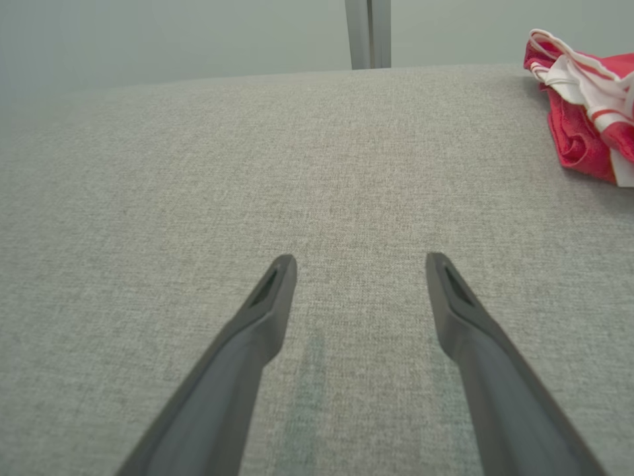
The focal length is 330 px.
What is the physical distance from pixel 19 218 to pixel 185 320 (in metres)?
0.161

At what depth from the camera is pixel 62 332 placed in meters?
0.156

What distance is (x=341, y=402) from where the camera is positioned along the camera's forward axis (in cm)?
11.6

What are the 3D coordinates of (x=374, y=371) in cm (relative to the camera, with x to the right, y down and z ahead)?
(2.1, 5.0, 12.0)

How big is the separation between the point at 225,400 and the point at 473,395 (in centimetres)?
5.1

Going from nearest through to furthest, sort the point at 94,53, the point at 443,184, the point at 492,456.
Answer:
the point at 492,456 < the point at 443,184 < the point at 94,53

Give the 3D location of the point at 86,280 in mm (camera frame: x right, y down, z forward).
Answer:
(-116, 22, 174)

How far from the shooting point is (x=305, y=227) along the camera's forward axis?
0.171 m

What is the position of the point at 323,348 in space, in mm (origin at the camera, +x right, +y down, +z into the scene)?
(3, 44, 130)

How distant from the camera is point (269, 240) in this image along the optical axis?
170 mm

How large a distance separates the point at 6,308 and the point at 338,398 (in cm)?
17.5

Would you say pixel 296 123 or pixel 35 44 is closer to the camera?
pixel 296 123

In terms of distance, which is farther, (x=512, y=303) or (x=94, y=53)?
(x=94, y=53)

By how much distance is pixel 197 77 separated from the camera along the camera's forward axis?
685 millimetres

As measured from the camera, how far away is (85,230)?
20.0cm

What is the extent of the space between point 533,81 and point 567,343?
9.21 inches

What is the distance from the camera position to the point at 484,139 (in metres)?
0.200

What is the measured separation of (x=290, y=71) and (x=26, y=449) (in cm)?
65.3

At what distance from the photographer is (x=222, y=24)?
605mm

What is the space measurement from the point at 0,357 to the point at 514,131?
11.97 inches

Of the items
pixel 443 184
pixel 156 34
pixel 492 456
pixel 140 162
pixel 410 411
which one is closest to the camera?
pixel 492 456

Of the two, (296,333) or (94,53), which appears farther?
(94,53)

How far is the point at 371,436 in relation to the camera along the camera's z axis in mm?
108
